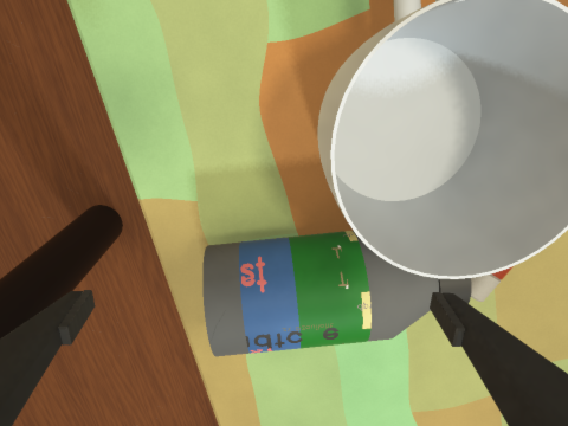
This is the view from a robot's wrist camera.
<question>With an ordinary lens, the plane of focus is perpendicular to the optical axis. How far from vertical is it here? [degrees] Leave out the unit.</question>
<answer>71</answer>
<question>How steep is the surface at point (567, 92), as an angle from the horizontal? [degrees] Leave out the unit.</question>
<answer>88</answer>
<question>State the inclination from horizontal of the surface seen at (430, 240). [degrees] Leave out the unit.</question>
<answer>86</answer>
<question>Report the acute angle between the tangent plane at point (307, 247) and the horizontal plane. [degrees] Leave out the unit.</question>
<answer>75</answer>
